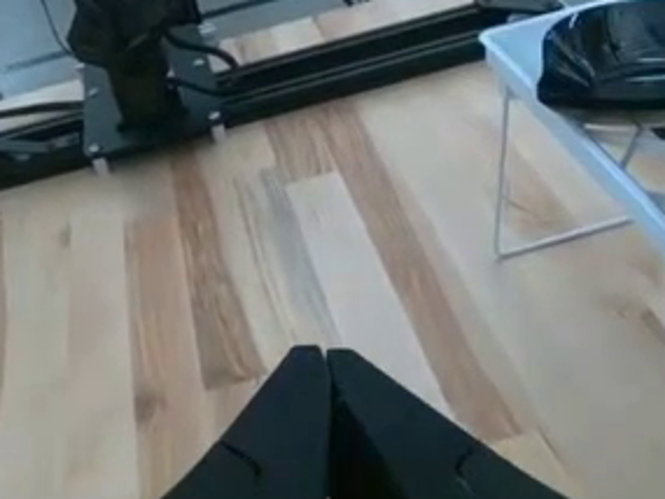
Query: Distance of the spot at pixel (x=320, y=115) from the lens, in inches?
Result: 25.8 inches
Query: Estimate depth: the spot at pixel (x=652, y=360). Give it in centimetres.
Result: 41.2 centimetres
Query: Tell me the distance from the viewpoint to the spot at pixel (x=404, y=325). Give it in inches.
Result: 18.1 inches
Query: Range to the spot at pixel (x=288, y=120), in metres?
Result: 0.656 metres
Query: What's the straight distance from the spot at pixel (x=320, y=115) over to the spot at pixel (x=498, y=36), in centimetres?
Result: 29.1 centimetres
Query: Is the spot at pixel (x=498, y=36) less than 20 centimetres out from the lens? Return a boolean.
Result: false
